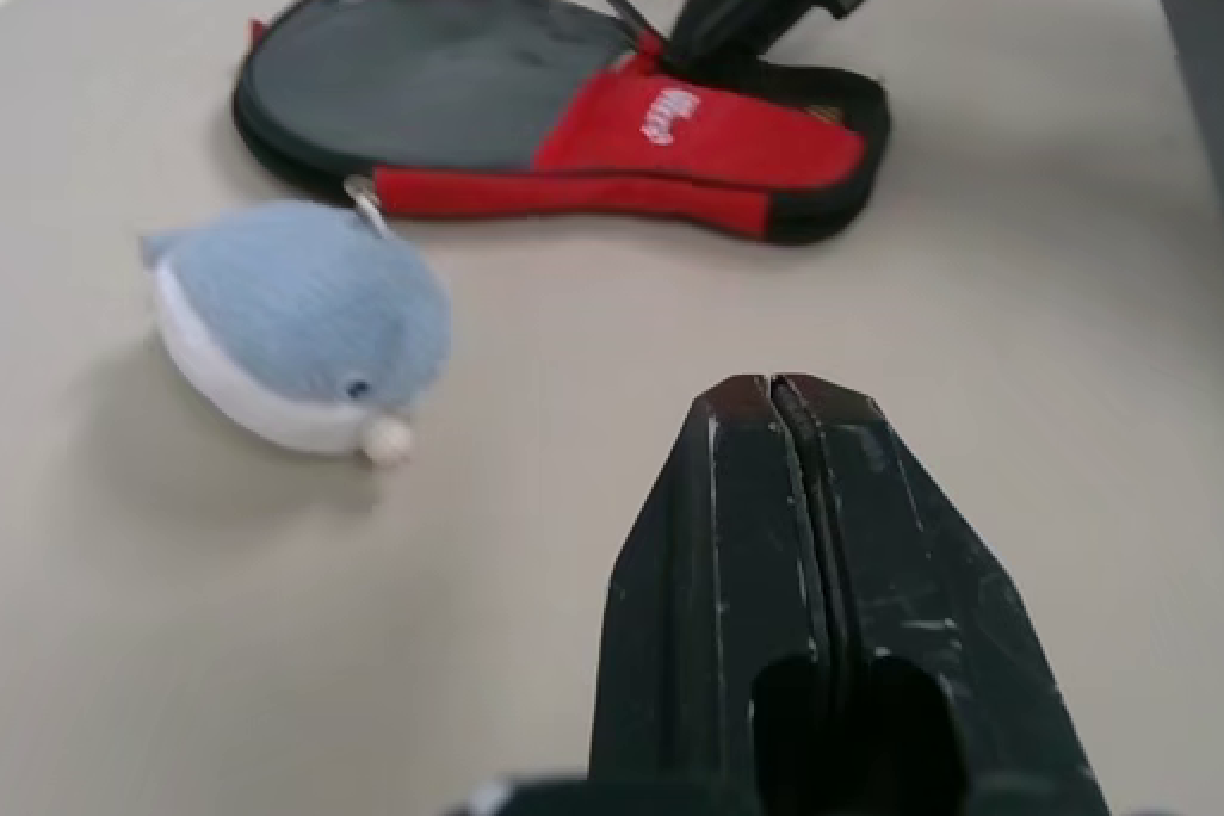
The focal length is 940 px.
camera to the small blue plush charm distance pls
In centimeters, please. Just the number. Answer: 22.7
10 cm of clearance, enough for the small blue plush charm? Answer: yes
